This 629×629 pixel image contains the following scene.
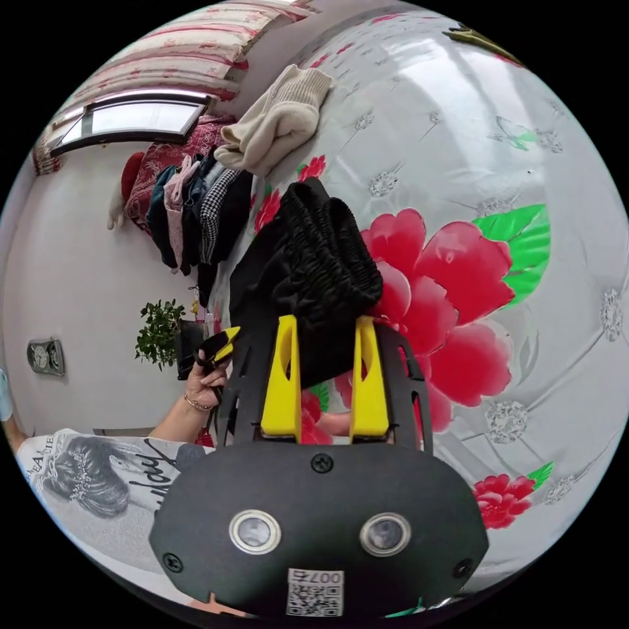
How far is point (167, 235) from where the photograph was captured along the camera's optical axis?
368mm

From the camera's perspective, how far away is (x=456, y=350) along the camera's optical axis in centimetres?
10.1

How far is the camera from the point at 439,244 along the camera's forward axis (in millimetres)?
109

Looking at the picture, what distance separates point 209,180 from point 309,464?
614mm

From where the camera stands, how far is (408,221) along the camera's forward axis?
0.127 metres

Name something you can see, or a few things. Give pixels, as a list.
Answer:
- black pants (308, 262)
- cream sweater (278, 121)
- flowered bed cover (498, 164)

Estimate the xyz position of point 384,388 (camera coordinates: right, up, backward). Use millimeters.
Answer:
(29, -29, -72)

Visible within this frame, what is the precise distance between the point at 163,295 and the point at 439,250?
1.537 metres

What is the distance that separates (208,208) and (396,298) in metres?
0.490

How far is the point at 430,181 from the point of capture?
10.7 centimetres

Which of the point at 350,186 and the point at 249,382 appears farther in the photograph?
the point at 350,186

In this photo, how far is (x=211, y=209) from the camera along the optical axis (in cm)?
37.6

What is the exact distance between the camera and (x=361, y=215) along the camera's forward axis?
16.5 cm

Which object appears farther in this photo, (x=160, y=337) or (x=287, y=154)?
(x=160, y=337)

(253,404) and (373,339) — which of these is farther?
(373,339)

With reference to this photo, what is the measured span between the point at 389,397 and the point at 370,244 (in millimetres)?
137

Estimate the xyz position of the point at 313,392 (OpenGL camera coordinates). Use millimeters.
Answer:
(-3, -89, -213)

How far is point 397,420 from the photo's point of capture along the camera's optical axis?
5.9cm
